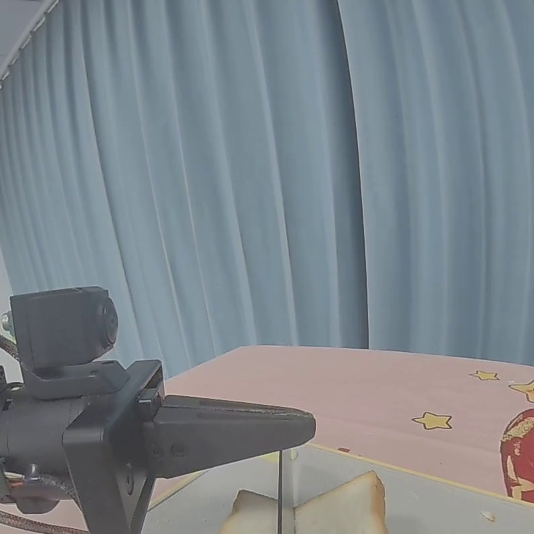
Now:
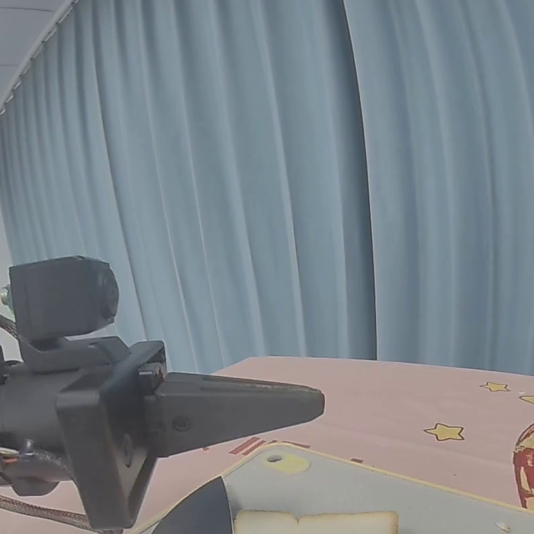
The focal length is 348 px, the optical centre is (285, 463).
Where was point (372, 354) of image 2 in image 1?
[363, 341]
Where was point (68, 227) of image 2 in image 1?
[58, 218]
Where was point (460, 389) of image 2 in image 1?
[450, 377]
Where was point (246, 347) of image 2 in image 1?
[237, 335]
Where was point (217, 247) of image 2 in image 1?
[208, 236]
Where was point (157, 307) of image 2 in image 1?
[148, 297]
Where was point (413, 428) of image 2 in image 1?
[401, 417]
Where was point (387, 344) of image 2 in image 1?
[379, 331]
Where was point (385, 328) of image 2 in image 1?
[376, 315]
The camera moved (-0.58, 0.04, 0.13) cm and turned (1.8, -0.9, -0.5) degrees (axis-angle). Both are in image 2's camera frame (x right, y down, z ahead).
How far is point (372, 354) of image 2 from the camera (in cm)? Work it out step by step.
Same point in image 1: (363, 341)
Lens distortion: small
Corrected for the turn = (363, 341) rotated by (-1.8, 0.9, 0.5) degrees = (369, 353)
Disparity in x = 369 - 372 = -3 px, too small to triangulate
Depth ~ 105.9 cm
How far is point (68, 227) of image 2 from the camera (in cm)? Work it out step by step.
Same point in image 1: (58, 218)
Lens distortion: too large to triangulate
Depth ~ 162.4 cm
